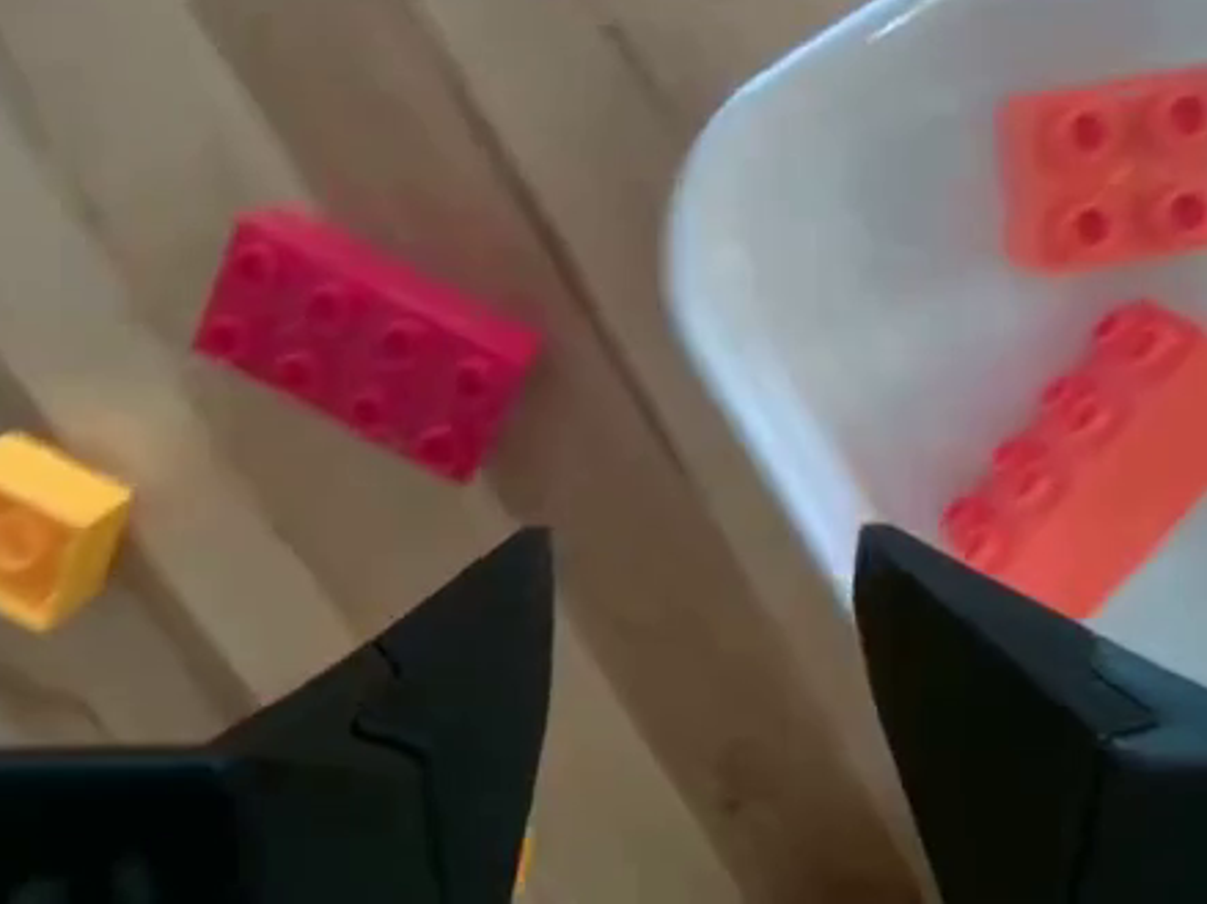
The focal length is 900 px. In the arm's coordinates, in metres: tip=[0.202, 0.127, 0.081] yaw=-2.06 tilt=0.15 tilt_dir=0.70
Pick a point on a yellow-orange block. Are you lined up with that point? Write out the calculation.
Yellow-orange block: at (28, 515)
Spot straight below the gripper: (735, 372)
Error right in the image ≈ -0.155 m
Error up in the image ≈ -0.030 m
Image right, in the arm's axes = (cos(yaw), sin(yaw)) = (cos(-2.06), sin(-2.06)) = (-0.470, -0.883)
Image up, in the arm's axes = (-sin(yaw), cos(yaw)) = (0.883, -0.470)
Move = error right × image right + error up × image up = -0.155 × (-0.470, -0.883) + (-0.030) × (0.883, -0.470) = (0.046, 0.151) m
Target = tip + move = (0.202, 0.127) + (0.046, 0.151) = (0.248, 0.278) m
Length of the move = √(0.046² + 0.151²) = 0.158 m
Lined up (within 0.02 m)? 0.158 ≥ 0.02, so no
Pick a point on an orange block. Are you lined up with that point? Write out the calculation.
Orange block: at (1158, 410)
Spot straight below the gripper: (735, 372)
Error right in the image ≈ 0.075 m
Error up in the image ≈ 0.005 m (measured parallel to the ground, though from here the point appears below the landing spot)
Image right, in the arm's axes = (cos(yaw), sin(yaw)) = (cos(-2.06), sin(-2.06)) = (-0.470, -0.883)
Image up, in the arm's axes = (-sin(yaw), cos(yaw)) = (0.883, -0.470)
Move = error right × image right + error up × image up = 0.075 × (-0.470, -0.883) + 0.005 × (0.883, -0.470) = (-0.031, -0.069) m
Target = tip + move = (0.202, 0.127) + (-0.031, -0.069) = (0.171, 0.058) m
Length of the move = √((-0.031)² + (-0.069)²) = 0.076 m
Lined up (within 0.02 m)? 0.076 ≥ 0.02, so no
